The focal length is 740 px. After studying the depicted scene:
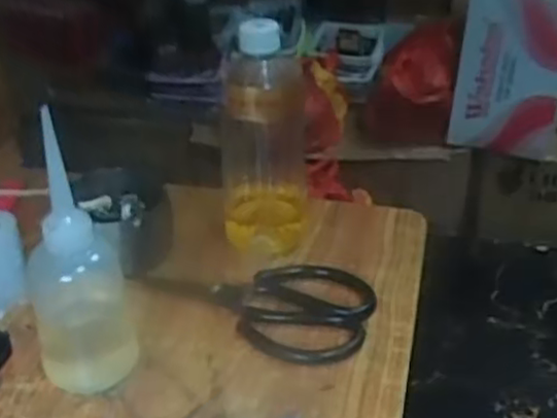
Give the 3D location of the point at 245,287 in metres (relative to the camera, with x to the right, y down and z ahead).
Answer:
(-0.025, 0.061, 0.574)

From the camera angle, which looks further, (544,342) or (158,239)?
(544,342)

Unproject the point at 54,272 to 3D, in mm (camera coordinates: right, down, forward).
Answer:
(-141, 40, 464)

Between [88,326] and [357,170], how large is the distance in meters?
1.477

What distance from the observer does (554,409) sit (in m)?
1.462

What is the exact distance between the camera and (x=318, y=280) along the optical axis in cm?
58.2

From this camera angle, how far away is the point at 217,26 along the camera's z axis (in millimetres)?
2510

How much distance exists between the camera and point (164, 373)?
50.5 cm

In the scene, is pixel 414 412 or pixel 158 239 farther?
pixel 414 412

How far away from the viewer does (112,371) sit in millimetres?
490

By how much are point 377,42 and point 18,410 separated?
2.116m

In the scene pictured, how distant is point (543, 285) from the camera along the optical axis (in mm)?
1781

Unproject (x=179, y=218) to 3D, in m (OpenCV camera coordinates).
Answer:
(-0.085, 0.008, 0.638)

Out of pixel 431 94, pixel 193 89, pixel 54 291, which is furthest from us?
pixel 193 89

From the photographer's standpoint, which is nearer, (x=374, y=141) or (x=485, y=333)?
(x=485, y=333)

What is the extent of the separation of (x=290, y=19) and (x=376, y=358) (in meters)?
1.914

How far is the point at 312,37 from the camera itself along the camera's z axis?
2275mm

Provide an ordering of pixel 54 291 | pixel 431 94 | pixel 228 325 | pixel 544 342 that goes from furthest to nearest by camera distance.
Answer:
pixel 431 94
pixel 544 342
pixel 228 325
pixel 54 291

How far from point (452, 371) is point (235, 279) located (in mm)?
1044

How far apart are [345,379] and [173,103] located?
1.730 metres

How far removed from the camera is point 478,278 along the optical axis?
1.821 metres

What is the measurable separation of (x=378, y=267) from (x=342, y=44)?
178.6cm

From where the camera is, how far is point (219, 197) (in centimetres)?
65.1
